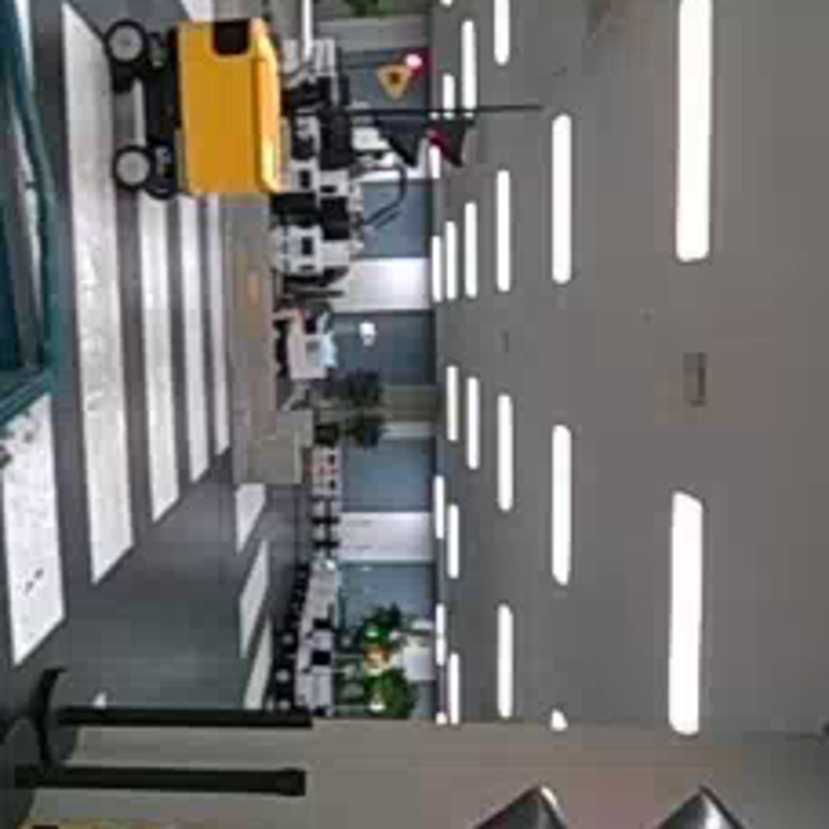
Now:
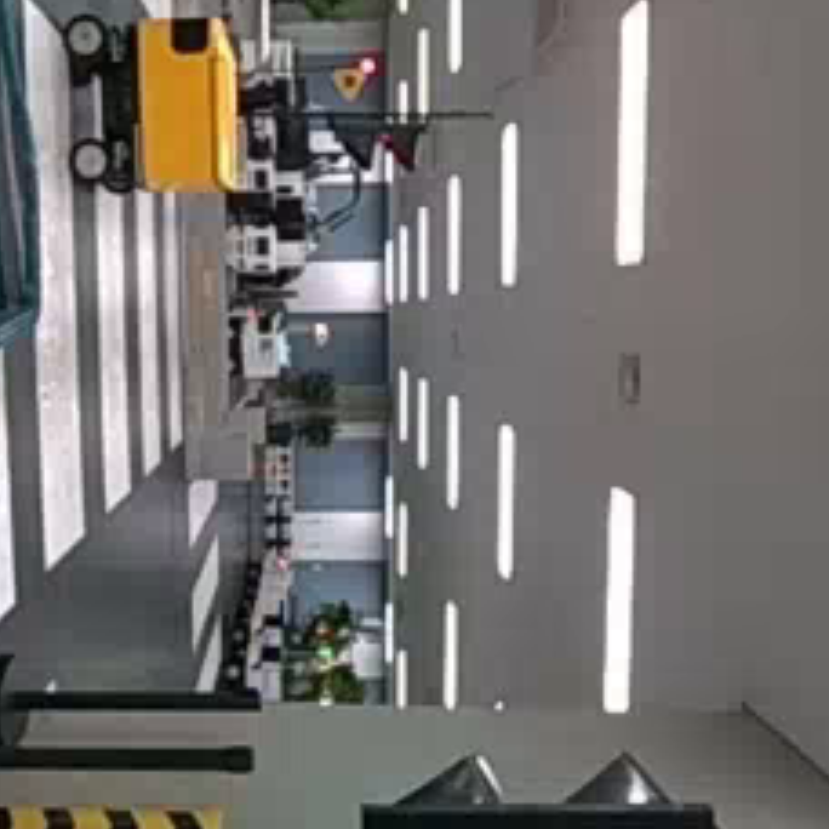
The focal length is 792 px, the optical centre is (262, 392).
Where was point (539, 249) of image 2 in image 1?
[595, 244]
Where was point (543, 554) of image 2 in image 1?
[602, 560]
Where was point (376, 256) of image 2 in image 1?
[422, 253]
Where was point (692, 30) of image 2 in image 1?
[760, 11]
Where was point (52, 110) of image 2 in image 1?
[94, 118]
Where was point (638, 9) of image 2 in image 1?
out of view
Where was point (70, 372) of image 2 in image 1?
[116, 382]
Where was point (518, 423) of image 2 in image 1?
[574, 425]
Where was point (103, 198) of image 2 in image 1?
[146, 204]
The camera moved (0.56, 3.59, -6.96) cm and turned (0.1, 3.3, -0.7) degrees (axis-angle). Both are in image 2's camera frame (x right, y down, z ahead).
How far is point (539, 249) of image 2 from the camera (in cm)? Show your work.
Same point in image 1: (595, 244)
Lens distortion: small
Corrected for the turn = (595, 244) rotated by (-0.1, -3.3, 0.7) degrees = (544, 252)
Disparity in x = 544 - 539 = 5 px, too small to triangulate
Depth by eye: about 548.6 cm
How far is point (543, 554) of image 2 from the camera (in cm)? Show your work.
Same point in image 1: (602, 560)
Lens distortion: small
Corrected for the turn = (602, 560) rotated by (-0.1, -3.3, 0.7) degrees = (547, 561)
Disparity in y = 561 - 554 = 7 px, too small to triangulate
Depth by eye: about 543.7 cm
